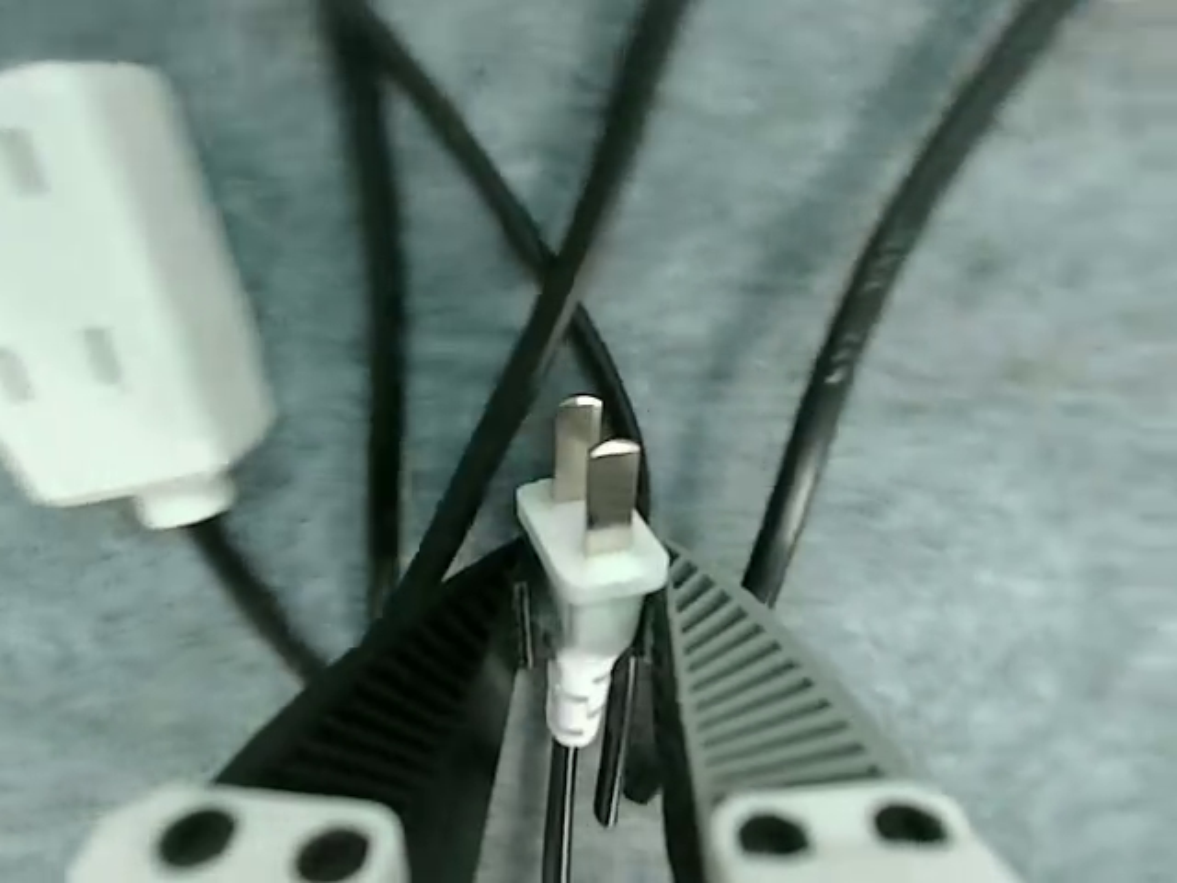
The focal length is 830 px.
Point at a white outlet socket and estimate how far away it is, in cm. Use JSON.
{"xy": [111, 278], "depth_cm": 9.3}
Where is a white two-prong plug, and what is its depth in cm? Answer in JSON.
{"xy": [589, 536], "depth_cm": 10.7}
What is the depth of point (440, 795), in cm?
8.5
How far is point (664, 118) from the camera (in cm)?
10.2
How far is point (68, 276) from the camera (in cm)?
9.2
